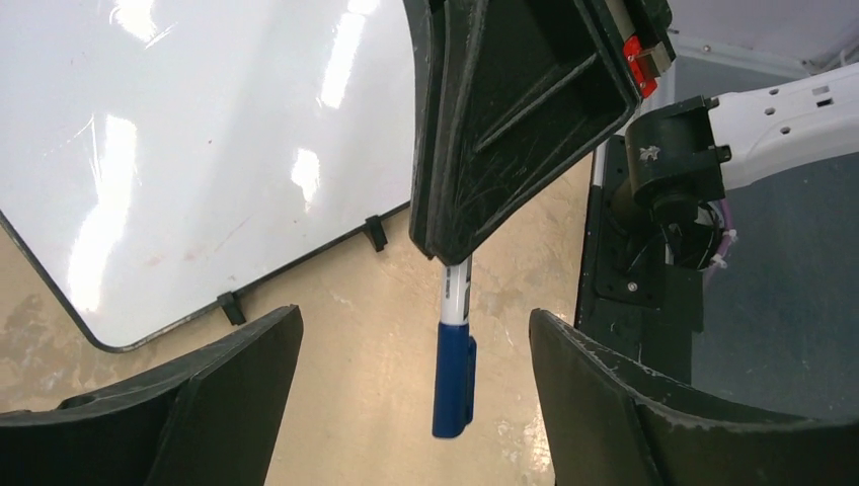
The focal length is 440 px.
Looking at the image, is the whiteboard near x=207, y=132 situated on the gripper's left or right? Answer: Left
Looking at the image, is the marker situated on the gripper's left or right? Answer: Right
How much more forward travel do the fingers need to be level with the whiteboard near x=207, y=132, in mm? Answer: About 243 millimeters
